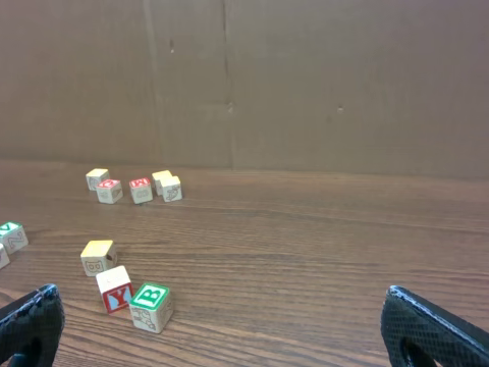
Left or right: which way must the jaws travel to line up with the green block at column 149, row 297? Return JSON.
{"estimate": "left"}
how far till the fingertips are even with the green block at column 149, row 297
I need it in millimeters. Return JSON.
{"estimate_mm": 169}
